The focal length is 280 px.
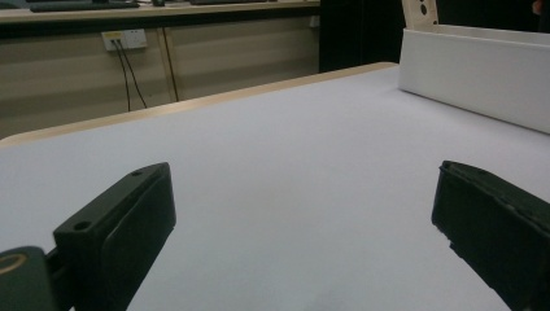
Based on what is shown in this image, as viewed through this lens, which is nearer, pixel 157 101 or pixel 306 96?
pixel 306 96

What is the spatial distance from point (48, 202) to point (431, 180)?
34.2 cm

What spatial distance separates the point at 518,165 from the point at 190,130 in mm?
362

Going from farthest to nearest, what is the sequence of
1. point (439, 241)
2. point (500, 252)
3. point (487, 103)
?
point (487, 103), point (439, 241), point (500, 252)

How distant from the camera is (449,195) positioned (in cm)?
8.8

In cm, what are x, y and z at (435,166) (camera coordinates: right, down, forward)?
(16.1, 1.1, 28.3)

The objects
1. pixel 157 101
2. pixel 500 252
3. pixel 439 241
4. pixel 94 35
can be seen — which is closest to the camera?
pixel 500 252

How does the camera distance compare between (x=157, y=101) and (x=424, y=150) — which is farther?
(x=157, y=101)

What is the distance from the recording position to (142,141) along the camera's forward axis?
0.33 m

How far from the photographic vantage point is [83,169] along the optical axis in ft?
0.92

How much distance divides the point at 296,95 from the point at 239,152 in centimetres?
18.7

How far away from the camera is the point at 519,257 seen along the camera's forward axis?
6.5 cm

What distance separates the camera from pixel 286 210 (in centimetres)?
23.1

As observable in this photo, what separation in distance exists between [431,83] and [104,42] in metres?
1.28

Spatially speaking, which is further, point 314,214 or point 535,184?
point 535,184

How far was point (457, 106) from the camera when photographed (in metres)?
0.40

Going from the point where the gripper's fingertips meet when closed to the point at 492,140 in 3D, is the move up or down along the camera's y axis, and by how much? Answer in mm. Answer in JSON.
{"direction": "up", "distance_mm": 25}

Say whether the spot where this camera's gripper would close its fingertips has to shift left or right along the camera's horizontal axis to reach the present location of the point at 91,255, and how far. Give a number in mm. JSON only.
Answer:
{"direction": "left", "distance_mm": 47}

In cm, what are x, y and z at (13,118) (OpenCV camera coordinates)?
(-107.6, -15.4, 114.9)

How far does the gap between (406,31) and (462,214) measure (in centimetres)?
41.9

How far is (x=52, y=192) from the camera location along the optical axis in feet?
0.82

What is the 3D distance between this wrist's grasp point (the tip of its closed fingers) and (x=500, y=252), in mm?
66

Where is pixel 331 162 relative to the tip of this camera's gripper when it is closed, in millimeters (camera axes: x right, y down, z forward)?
(48, -1, 177)

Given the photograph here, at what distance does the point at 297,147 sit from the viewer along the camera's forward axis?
0.32m

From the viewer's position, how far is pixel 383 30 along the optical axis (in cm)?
131.0

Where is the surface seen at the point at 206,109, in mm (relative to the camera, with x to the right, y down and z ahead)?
(-99, -67, 407)

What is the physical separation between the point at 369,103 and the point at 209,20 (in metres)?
0.88
